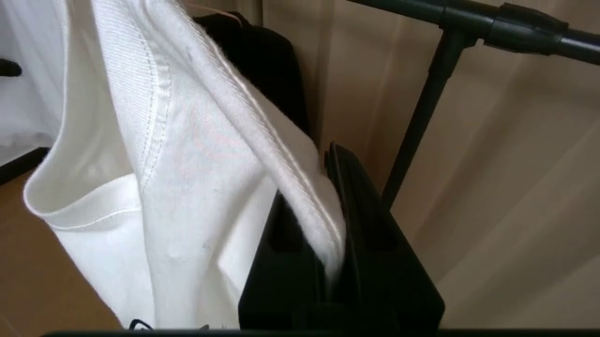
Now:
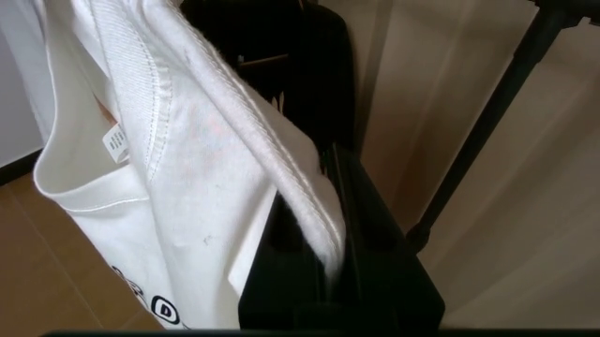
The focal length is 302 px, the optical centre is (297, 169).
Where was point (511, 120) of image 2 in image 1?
[446, 124]
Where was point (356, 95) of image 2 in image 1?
[307, 108]
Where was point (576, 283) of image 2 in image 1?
[516, 267]
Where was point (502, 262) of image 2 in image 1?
[455, 256]
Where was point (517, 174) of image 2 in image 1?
[458, 173]
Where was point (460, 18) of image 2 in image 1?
[393, 34]
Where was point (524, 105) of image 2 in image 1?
[456, 110]
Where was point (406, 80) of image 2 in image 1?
[351, 92]
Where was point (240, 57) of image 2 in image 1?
hidden
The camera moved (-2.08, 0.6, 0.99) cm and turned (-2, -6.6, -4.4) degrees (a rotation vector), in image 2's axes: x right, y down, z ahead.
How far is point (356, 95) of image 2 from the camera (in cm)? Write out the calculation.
Match in image 1: (307, 108)
Lens distortion: small
Corrected for the turn = (307, 108) rotated by (2, 6.6, 4.4) degrees = (347, 98)
Shift in x = 347 - 356 = -9 px, too small to triangulate
Depth ≈ 70.6 cm
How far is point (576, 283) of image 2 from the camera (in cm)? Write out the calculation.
Match in image 1: (516, 267)
Lens distortion: too large to triangulate
Depth ≈ 62.0 cm
